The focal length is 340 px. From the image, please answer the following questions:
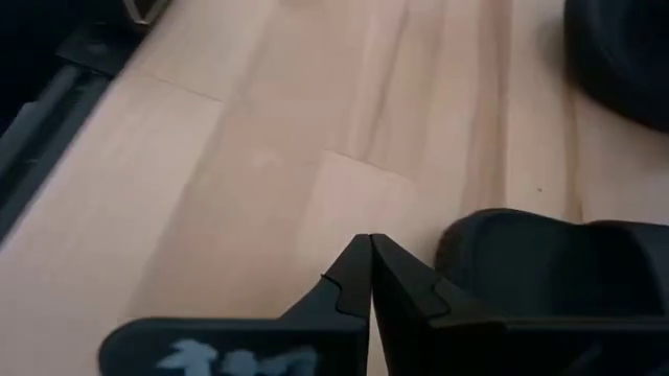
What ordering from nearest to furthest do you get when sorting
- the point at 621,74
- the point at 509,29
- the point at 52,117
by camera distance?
the point at 52,117
the point at 621,74
the point at 509,29

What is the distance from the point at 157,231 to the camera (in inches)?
4.80

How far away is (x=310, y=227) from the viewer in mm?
137

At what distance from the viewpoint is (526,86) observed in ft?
0.653

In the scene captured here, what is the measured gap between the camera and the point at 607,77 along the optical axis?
0.191 m

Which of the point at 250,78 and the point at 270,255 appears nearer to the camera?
the point at 270,255

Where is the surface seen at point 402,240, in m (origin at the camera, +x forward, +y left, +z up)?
(0.145, -0.029, -0.022)

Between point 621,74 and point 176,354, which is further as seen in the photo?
point 621,74

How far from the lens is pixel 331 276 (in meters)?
0.073

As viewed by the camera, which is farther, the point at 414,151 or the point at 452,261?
the point at 414,151

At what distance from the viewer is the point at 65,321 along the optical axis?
0.106m

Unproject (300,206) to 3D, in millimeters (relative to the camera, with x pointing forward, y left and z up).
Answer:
(139, 15, -7)

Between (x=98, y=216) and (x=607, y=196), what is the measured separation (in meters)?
0.243

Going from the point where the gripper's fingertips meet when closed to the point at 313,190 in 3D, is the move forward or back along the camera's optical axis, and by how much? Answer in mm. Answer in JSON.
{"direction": "forward", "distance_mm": 34}

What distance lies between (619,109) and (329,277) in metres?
0.228

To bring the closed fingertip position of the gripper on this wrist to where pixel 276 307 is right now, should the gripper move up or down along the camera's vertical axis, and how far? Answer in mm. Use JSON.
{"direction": "down", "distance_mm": 25}

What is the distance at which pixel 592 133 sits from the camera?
0.199 meters

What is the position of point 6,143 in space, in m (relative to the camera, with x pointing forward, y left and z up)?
(0.119, 0.117, 0.016)

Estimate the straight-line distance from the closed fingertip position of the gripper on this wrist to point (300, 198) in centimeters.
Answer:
4.2

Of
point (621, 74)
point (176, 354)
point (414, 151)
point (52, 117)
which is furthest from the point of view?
point (621, 74)

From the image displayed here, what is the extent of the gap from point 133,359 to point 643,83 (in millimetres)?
258

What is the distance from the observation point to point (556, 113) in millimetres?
197

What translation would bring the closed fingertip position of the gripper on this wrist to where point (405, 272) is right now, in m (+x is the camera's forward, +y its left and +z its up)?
(-0.033, -0.005, 0.000)

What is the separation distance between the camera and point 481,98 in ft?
0.610

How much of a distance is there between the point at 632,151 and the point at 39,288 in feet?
0.970

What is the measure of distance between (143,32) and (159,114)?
0.038m

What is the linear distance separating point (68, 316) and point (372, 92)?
0.150 m
